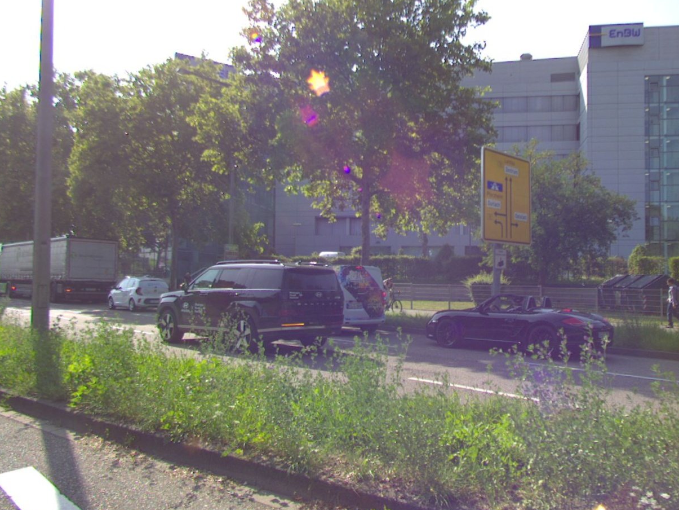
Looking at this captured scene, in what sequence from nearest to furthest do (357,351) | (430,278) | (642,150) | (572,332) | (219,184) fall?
(572,332)
(357,351)
(219,184)
(430,278)
(642,150)

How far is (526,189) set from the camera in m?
17.1

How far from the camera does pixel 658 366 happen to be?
31.6 feet

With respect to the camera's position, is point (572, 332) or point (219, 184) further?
point (219, 184)

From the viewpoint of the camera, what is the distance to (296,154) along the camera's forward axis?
1953 centimetres

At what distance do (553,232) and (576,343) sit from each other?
757 inches

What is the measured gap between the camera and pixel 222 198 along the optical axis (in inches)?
1285

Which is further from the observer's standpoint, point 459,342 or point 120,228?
point 120,228

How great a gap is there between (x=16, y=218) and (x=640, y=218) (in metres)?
45.3

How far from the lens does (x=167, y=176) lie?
30.1m

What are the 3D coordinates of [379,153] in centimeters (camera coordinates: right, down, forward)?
(154, -369, 2102)

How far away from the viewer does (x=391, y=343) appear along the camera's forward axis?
44.2ft

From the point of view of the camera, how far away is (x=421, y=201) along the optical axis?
2396 cm

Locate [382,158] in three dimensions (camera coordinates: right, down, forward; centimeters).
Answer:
(165, -346, 2076)

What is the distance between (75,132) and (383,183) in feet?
94.9

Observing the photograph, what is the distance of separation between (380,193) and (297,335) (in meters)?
12.2

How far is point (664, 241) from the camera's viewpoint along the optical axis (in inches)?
2326

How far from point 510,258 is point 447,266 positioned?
7503mm

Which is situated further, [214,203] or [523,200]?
[214,203]

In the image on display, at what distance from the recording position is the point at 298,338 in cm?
975

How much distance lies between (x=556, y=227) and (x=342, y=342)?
67.8 feet

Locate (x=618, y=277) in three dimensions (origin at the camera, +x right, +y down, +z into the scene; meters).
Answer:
(16.66, 1.30, 31.81)

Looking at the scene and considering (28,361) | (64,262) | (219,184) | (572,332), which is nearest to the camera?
(28,361)
